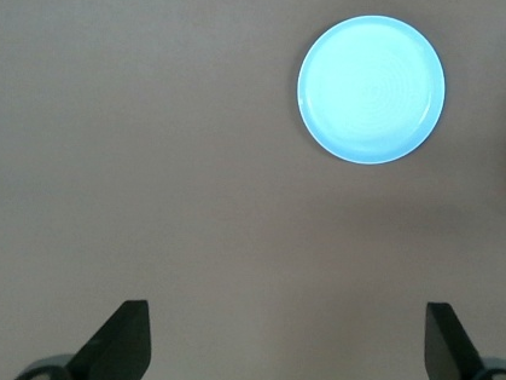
1. Width across the blue plate @ (370,91), please.
7.3 inches
